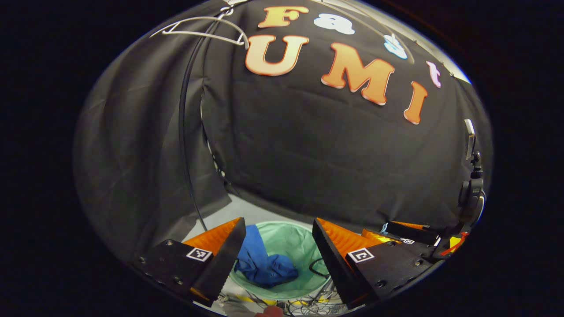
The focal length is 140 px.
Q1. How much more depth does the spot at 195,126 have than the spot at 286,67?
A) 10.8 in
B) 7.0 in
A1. B) 7.0 in

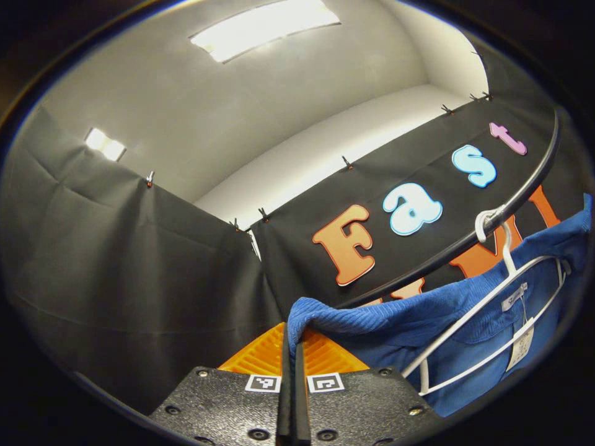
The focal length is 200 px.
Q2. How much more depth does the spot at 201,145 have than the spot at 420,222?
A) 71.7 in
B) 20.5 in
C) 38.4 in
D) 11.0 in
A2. C) 38.4 in

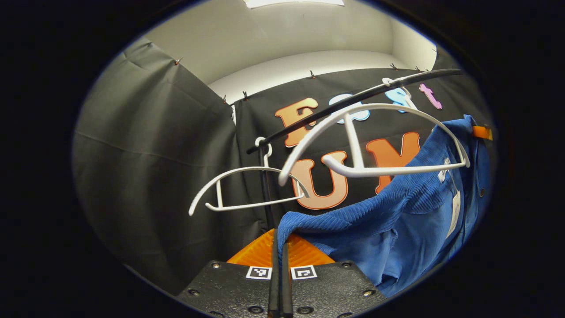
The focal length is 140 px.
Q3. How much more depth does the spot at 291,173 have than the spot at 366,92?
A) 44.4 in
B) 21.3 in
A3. B) 21.3 in

